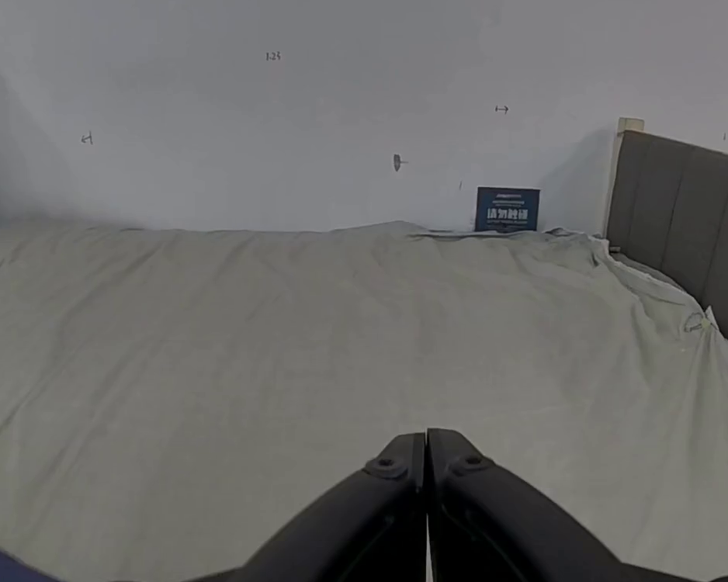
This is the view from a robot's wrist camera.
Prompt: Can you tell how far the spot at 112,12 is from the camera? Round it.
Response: 1.00 meters

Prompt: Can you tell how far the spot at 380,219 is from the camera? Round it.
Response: 1.19 meters

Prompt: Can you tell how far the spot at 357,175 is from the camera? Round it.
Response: 1.15 meters

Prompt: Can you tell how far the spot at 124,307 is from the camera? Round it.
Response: 0.74 meters

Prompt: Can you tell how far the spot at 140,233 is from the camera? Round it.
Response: 1.12 meters

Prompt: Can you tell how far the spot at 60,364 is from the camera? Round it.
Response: 0.57 meters

